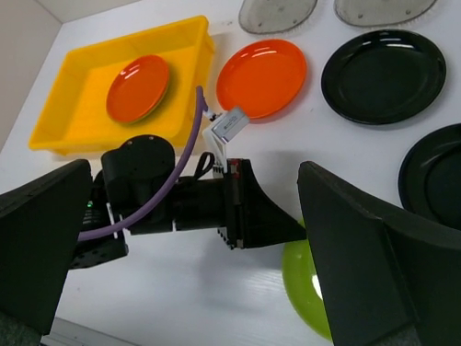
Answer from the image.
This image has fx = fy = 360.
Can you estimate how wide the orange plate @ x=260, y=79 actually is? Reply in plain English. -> Around 0.148 metres, I'd say.
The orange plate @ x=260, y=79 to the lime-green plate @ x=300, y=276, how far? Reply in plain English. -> Best guess: 0.299 metres.
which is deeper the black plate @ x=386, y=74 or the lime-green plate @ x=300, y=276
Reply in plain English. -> The black plate is more distant.
